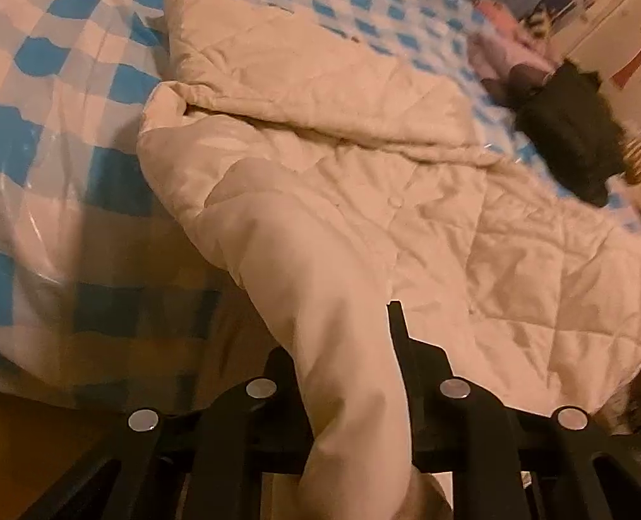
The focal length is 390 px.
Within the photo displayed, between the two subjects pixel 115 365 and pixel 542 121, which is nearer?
pixel 115 365

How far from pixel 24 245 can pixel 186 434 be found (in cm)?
23.0

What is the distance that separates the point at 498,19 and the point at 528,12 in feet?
1.310

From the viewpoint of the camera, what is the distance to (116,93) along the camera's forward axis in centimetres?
29.6

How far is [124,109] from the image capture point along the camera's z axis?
0.294 meters

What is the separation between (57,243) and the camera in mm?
233

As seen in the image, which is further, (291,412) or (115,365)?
(115,365)

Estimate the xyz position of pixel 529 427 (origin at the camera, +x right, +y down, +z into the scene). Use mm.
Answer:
(43, 37, 69)

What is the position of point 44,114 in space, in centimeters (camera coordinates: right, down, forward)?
(-22.4, -10.6, 23.8)

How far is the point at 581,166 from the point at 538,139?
12.3 centimetres

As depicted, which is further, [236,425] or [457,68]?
[457,68]

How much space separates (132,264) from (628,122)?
6.685 feet

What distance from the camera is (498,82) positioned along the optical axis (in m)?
0.899

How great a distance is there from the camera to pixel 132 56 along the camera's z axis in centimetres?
33.0

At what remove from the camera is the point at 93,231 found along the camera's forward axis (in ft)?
0.828

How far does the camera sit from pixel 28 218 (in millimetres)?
216

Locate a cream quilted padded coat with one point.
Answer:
(355,158)

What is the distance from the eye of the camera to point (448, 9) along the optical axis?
948 millimetres
